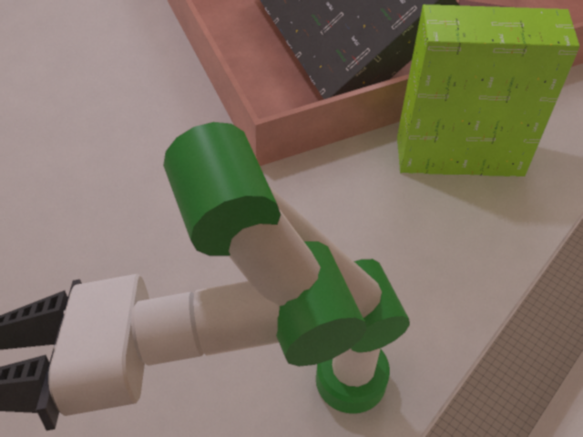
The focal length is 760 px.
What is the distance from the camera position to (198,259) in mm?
855

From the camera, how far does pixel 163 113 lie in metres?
0.989

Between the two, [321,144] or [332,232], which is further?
[321,144]

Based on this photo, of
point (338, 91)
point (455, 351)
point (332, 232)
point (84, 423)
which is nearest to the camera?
point (84, 423)

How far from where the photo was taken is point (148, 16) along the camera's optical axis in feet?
3.617

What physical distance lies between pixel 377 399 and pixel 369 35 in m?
0.446

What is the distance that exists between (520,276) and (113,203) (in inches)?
18.75

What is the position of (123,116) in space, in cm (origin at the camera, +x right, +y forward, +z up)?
(-21.7, 98.4, 13.2)

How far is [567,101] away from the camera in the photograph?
1017mm

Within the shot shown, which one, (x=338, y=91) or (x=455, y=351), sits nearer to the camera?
(x=455, y=351)

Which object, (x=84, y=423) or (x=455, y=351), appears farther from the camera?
(x=455, y=351)

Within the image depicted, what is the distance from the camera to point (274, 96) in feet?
3.302

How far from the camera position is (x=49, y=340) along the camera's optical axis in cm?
51.3

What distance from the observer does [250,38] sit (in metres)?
1.074

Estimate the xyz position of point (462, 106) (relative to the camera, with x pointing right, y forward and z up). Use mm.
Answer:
(189, 842, 123)

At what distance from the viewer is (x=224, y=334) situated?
468 mm

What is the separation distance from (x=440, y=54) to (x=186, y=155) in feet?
1.391

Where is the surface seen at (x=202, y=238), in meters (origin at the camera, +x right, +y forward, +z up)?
(-0.051, 0.434, -0.011)

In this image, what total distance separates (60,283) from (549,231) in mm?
560

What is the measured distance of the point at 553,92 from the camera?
2.695ft

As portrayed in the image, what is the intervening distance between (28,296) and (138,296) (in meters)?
0.369

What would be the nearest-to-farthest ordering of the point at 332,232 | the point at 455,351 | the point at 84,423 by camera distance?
the point at 84,423, the point at 455,351, the point at 332,232

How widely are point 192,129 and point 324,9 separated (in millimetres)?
591
